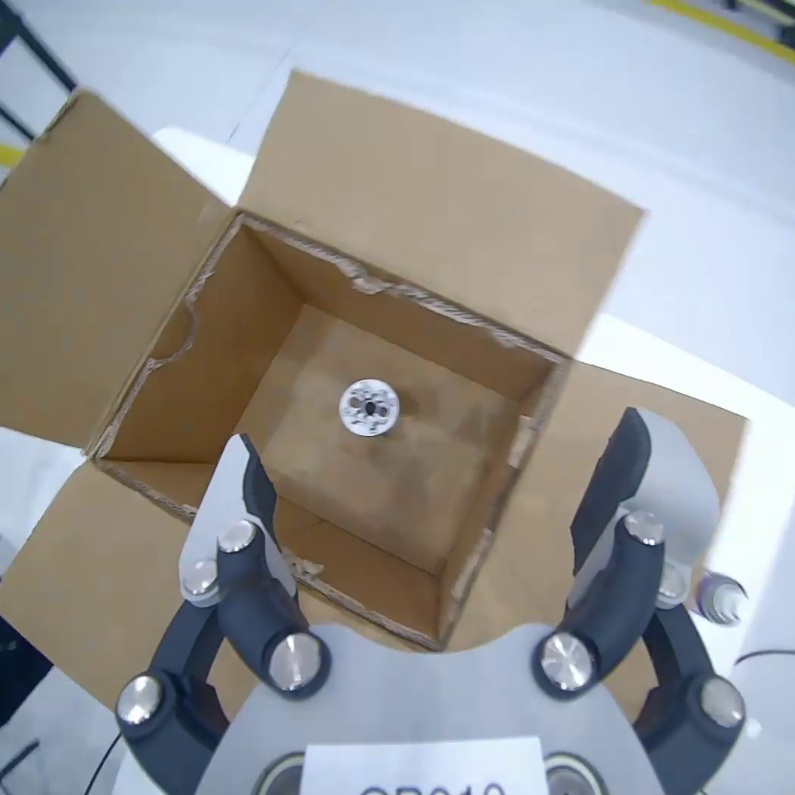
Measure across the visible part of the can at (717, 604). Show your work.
Physical size ≈ 4.2 cm
Edges: (711, 622), (729, 576)
Size in the image = √((729 − 711)² + (622 − 576)²) = 49 px
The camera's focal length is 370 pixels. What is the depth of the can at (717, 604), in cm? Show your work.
Distance from the camera = focal length × physical size / size in the image = 370 × 4.2 / 49 = 31.7 cm
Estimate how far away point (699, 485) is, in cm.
7.8
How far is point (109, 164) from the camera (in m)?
0.23
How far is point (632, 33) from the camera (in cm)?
132.7
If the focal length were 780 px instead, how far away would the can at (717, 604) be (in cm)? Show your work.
Distance from the camera = focal length × physical size / size in the image = 780 × 4.2 / 49 = 66.9 cm
